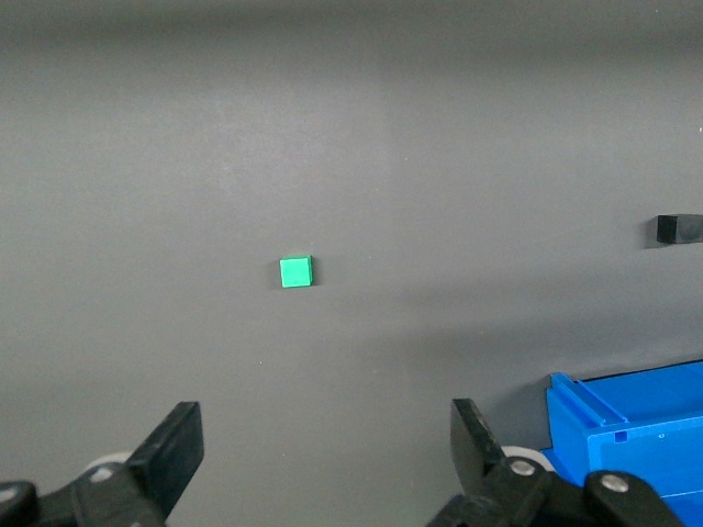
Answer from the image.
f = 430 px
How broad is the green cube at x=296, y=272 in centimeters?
Roughly 4.1 centimetres.
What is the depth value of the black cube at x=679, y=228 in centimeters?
Roughly 54.8 centimetres.
